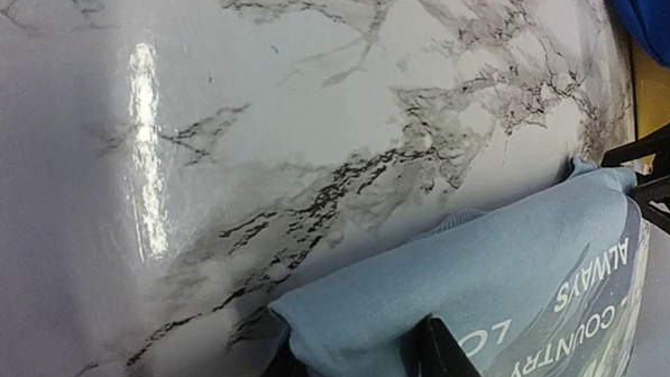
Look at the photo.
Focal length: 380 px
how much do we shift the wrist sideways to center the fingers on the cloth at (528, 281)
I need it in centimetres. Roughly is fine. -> right: 5
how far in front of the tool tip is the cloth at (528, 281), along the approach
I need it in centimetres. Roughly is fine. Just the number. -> 2
